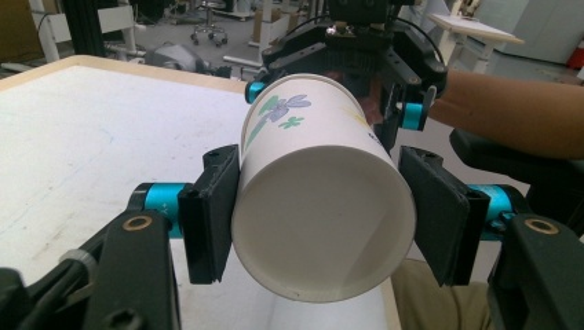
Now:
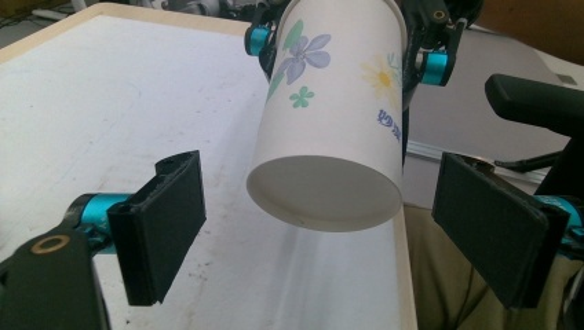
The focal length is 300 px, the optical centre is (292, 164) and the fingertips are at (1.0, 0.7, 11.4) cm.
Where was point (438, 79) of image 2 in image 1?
[416, 124]
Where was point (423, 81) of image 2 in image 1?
[403, 126]
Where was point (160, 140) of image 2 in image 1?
[130, 186]
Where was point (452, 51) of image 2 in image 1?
[426, 104]
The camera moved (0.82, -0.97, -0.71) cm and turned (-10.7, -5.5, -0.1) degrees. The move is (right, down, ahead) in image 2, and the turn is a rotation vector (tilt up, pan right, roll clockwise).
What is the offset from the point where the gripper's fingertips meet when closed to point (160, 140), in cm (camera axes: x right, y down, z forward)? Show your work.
In image 1: (130, 186)
Lens distortion: small
Without the rotation = (130, 186) rotated by (10.7, 5.5, 0.1) degrees = (165, 130)
Shift in y = 130 − 140 = -10 px
Pixels from centre = 130 − 164 = -34 px
Depth = (focal length × move down − pixels from centre × move ahead) ÷ shift = (300 × (-0.97) − (-34) × (-0.71)) ÷ (-10) = (-291 − 24.14) ÷ (-10) = -315.14 ÷ (-10) = 31.5 cm
Right of the camera = (x − centre x) × depth ÷ focal length = (160 − 292) × 31.5 ÷ 300 = -13.9 cm
Down from the camera = (y − centre y) × depth ÷ focal length = (140 − 164) × 31.5 ÷ 300 = -2.5 cm
Offset = (right, down, depth) − fingertips = (-13.9, -2.5, 31.5) − (1.0, 0.7, 11.4) = (-14.9, -3.2, 20.1) cm
Is that point where the fingertips would close? no
